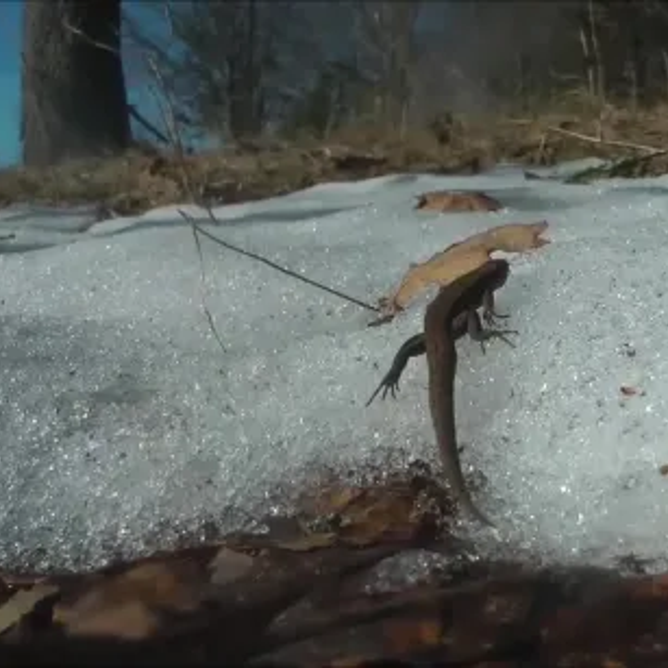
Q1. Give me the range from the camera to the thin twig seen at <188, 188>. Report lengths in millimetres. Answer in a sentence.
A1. Along the camera's viewing axis, the thin twig seen at <188, 188> is 1003 millimetres out.

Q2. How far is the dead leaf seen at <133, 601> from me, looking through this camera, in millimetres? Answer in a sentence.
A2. The camera's distance to the dead leaf seen at <133, 601> comes out to 648 millimetres.

